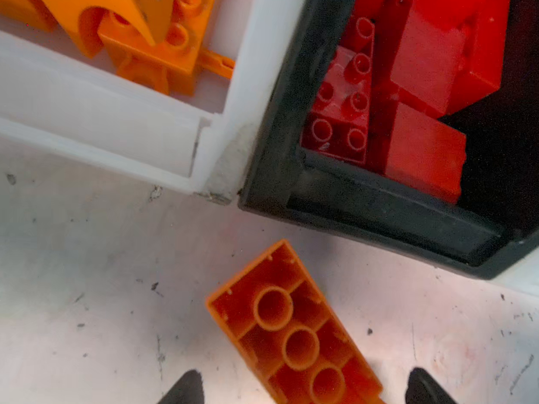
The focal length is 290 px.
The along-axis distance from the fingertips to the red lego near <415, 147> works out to 6 cm.
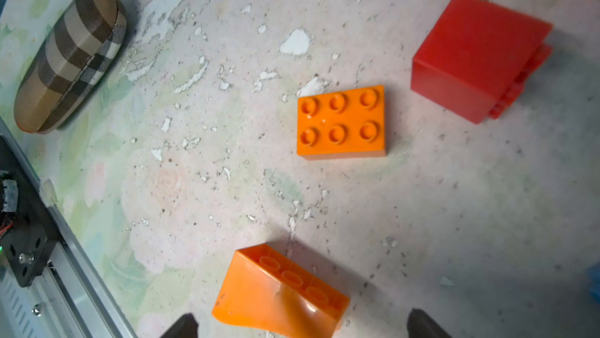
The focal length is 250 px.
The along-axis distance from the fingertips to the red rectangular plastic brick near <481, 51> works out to 5 cm.
